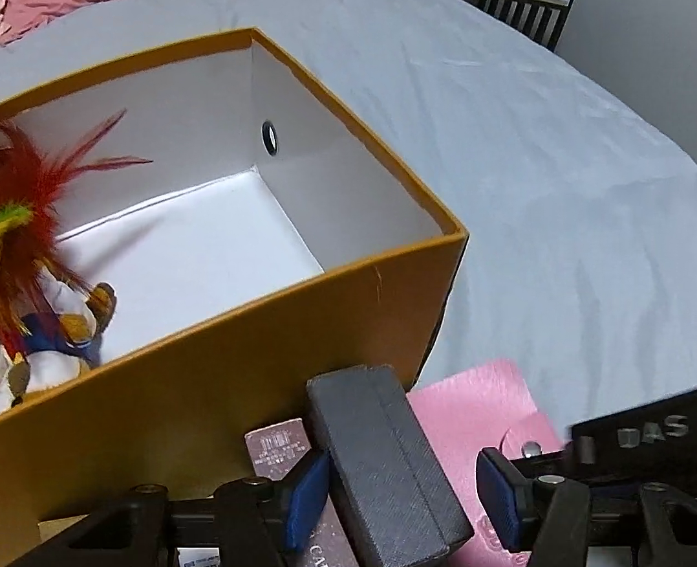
Prompt: which is nearer, the grey bedsheet located at (597, 204) or the maroon card box located at (280, 450)
Response: The maroon card box

Prompt: What's the z-distance of the open orange box located at (208, 391) from the camera, in inches?
Response: 5.8 inches

Prompt: Please tell me the depth of the dark grey case located at (383, 463) as seen from the camera. Give it in inches.
Response: 5.7 inches

Prompt: Let me know the depth of the surface at (619, 37). Give it in inches.
Response: 45.0 inches

Prompt: Estimate, in the real 3D scene, the distance from the maroon card box located at (280, 450) to the grey bedsheet located at (597, 204). Give it in inches.
Response: 14.5 inches

